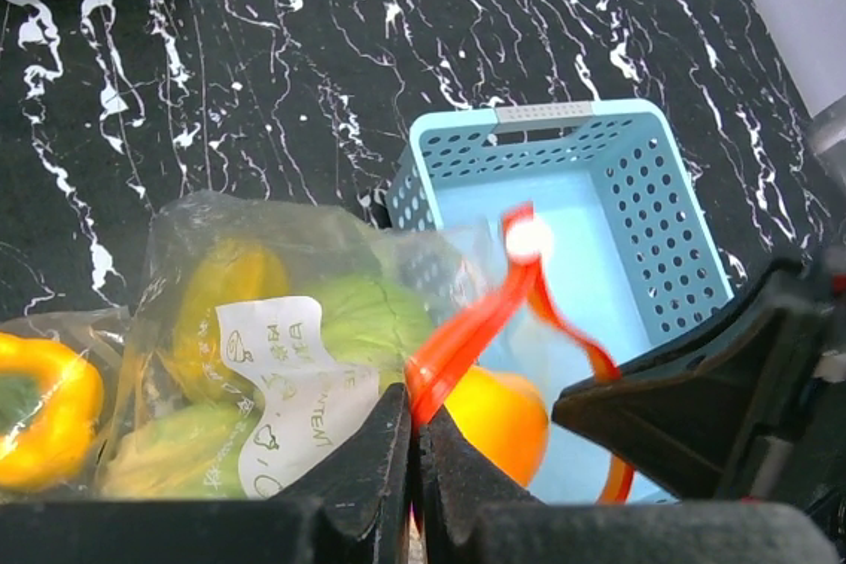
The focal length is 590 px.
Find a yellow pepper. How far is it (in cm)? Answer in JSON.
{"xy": [30, 398], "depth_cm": 25.5}
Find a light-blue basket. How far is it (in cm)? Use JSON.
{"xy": [635, 271], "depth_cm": 47.4}
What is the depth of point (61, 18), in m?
0.368
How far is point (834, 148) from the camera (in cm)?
17.1
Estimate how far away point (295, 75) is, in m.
0.419
